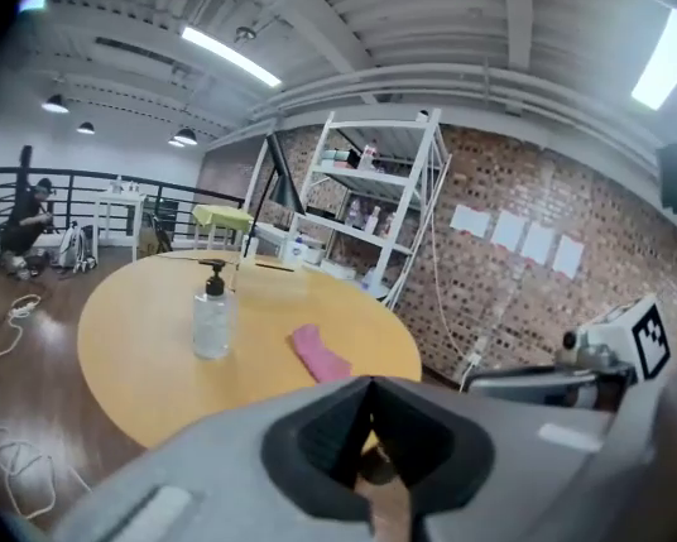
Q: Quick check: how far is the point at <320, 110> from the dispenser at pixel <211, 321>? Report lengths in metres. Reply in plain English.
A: Roughly 3.20 m.
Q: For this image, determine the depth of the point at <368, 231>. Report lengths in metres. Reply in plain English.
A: The depth is 1.27 m.
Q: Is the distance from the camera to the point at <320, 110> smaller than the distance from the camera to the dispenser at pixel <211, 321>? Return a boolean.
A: false
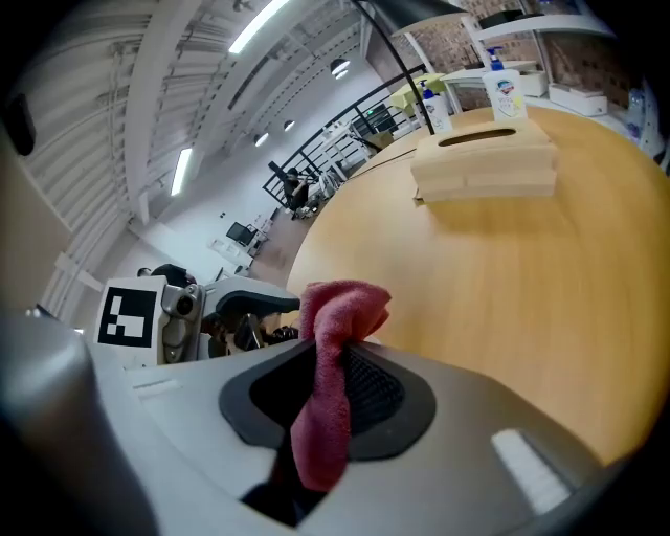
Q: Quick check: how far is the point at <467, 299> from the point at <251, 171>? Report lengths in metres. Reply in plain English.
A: Roughly 5.43 m.
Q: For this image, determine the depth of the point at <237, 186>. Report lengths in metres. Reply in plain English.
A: The depth is 3.86 m.
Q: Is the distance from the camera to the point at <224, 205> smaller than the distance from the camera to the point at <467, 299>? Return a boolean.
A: false
